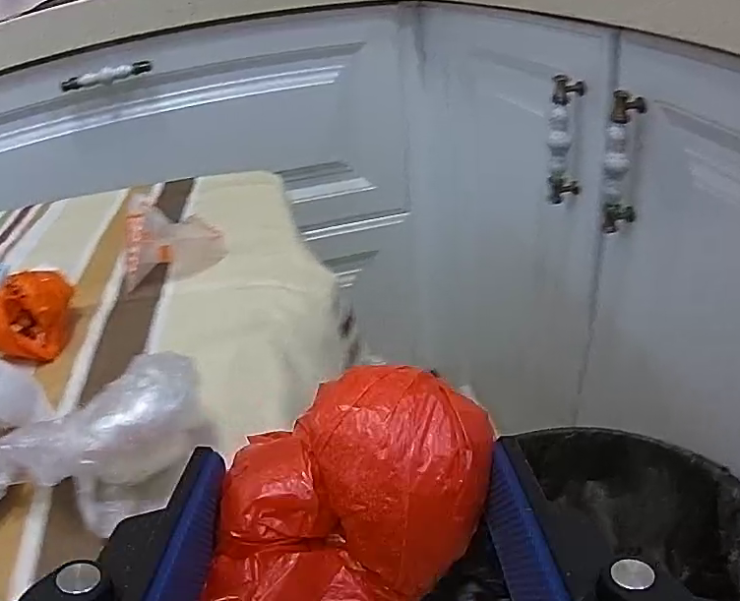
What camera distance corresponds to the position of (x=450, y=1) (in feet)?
2.094

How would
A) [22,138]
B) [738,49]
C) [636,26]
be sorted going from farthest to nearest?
1. [22,138]
2. [636,26]
3. [738,49]

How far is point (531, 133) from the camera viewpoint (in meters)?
0.582

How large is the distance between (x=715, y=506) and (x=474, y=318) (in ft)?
1.630

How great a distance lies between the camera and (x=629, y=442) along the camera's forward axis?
0.436 meters

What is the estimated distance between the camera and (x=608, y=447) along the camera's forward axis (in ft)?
1.450

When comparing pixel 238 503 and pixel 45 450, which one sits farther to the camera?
pixel 45 450

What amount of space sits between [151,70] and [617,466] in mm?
662

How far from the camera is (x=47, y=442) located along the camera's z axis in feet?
0.587

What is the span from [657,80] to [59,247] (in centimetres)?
45.8

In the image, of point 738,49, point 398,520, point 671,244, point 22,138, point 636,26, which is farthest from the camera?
point 22,138

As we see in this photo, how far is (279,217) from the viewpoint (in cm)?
40.9

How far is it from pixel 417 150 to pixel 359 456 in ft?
2.598

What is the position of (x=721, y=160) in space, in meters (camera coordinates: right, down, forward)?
(0.240, -0.096, 0.355)

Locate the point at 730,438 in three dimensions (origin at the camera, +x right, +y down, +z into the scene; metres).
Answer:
(0.273, 0.102, 0.390)

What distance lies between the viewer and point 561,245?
1.900ft

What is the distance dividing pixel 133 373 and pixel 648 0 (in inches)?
14.95

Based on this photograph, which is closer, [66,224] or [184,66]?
[66,224]

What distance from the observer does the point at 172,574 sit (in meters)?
0.079

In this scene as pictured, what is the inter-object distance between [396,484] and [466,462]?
1.4cm

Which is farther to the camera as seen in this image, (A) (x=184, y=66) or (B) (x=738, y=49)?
(A) (x=184, y=66)

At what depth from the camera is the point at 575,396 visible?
61.7cm

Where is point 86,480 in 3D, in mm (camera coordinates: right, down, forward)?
(-94, 60, 178)
